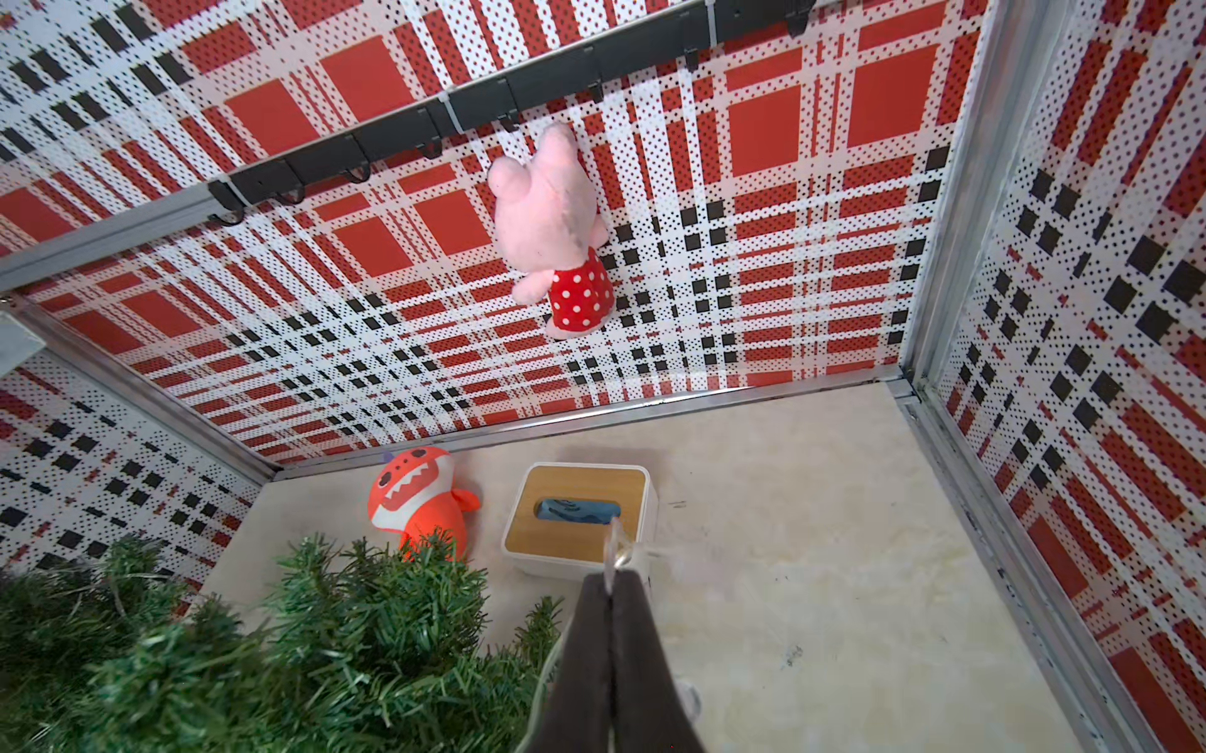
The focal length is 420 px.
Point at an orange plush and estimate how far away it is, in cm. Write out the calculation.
Position in the image: (416, 506)
Edge pixels: (373, 483), (472, 510)
Apparent size = √((472 - 373)² + (510 - 483)²) = 103 px
Physical size ≈ 14.5 cm
Distance from the camera = focal length · physical size / apparent size = 420 · 14.5 / 103 = 59.1 cm
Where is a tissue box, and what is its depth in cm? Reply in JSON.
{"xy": [550, 547], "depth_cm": 51.0}
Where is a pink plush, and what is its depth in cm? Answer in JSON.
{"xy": [550, 226], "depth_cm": 40.3}
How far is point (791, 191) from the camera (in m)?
0.475
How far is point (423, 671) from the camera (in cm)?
26.1
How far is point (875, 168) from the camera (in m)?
0.452
